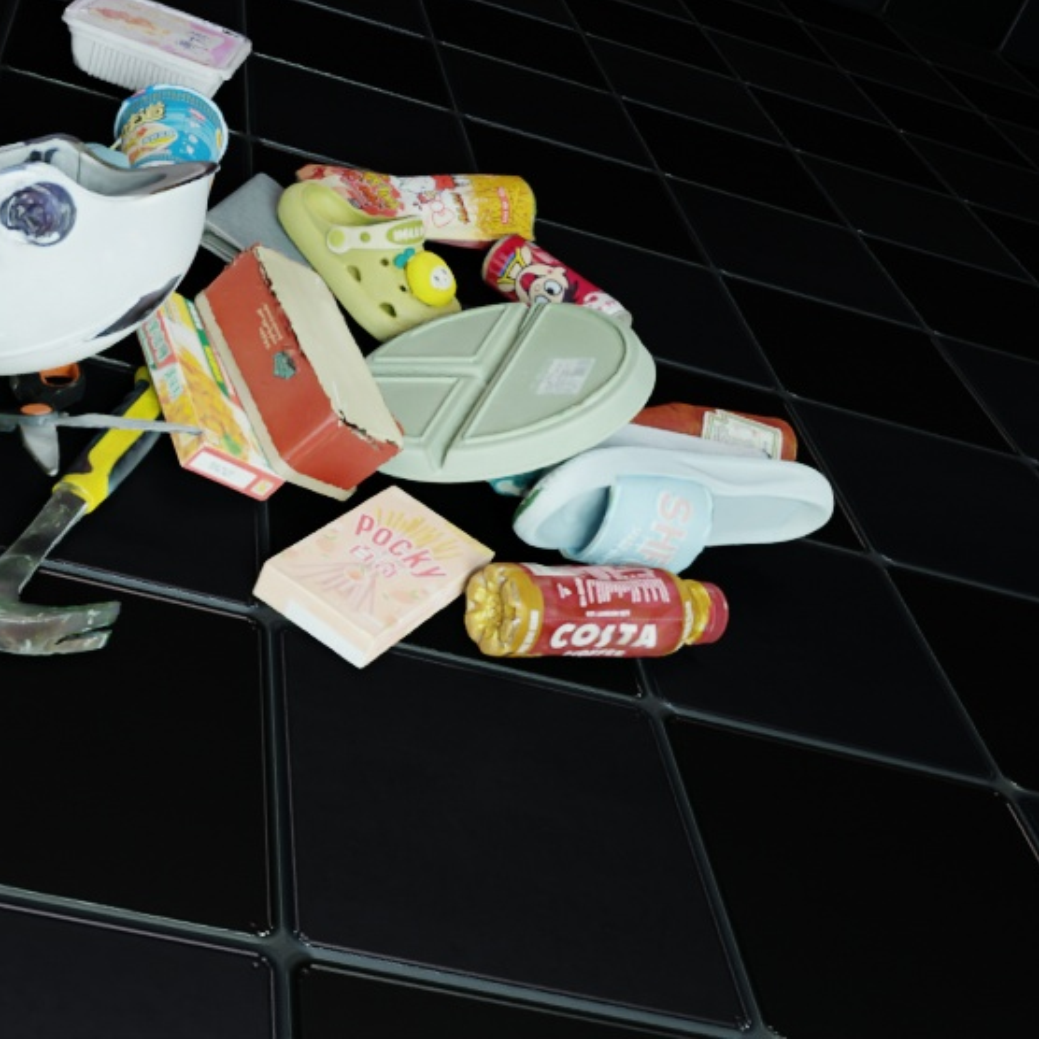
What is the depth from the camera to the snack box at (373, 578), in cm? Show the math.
Opposite edges: (254, 594), (492, 552)
True span across the view: about 15.1 cm
Span in the image = sqrt((492 - 254)^2 + (594 - 552)^2) = 242 px
Focal length: about 1710 px
Depth = focal length * true span / span in the image = 1710 * 15.1 / 242 = 106.7 cm
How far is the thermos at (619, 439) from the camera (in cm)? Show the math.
Opposite edges: (489, 482), (778, 435)
True span across the view: about 21.3 cm
Span in the image = sqrt((778 - 489)^2 + (482 - 435)^2) = 293 px
Depth = focal length * true span / span in the image = 1710 * 21.3 / 293 = 124.3 cm
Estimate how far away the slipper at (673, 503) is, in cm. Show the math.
Opposite edges: (523, 499), (827, 523)
True span across the view: about 20.7 cm
Span in the image = sqrt((827 - 523)^2 + (523 - 499)^2) = 305 px
Depth = focal length * true span / span in the image = 1710 * 20.7 / 305 = 116.1 cm
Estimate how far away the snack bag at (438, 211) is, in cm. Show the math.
Opposite edges: (299, 181), (534, 194)
True span across the view: about 21.7 cm
Span in the image = sqrt((534 - 299)^2 + (194 - 181)^2) = 235 px
Depth = focal length * true span / span in the image = 1710 * 21.7 / 235 = 157.9 cm
